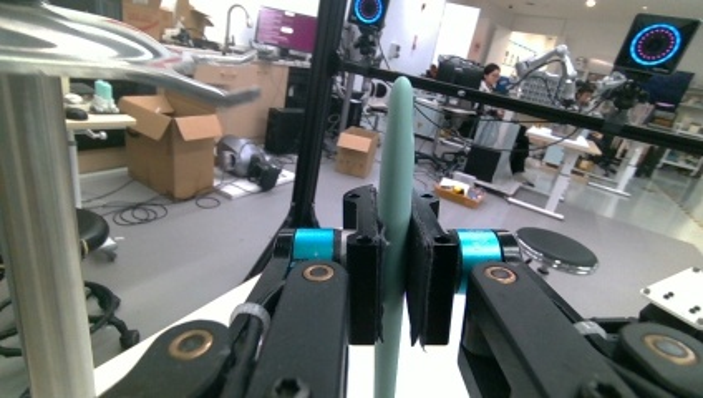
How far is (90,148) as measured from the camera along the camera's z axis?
7.251 ft

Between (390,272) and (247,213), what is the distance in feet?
7.221

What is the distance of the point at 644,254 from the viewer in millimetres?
2771

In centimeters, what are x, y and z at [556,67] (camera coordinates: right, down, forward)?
(169.7, -108.9, 296.4)

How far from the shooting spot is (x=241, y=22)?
3229 mm

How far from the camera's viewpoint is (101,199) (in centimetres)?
200.7

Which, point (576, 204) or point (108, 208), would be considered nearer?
point (108, 208)

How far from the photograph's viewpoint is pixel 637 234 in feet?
10.262

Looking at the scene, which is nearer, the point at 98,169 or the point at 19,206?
the point at 19,206

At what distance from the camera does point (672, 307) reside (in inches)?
13.17

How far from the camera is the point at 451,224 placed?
257.6 centimetres

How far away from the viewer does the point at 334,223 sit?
2330mm

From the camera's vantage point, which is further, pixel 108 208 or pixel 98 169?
pixel 98 169

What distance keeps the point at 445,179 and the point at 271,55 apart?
6.499 ft

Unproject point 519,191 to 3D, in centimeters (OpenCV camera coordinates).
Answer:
(163.8, -6.7, 349.7)

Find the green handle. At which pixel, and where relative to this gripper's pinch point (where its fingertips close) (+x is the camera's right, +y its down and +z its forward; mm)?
(395, 206), offset (2, -5, -19)

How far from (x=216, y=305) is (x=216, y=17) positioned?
10.187 ft

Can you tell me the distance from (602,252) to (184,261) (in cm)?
281.1
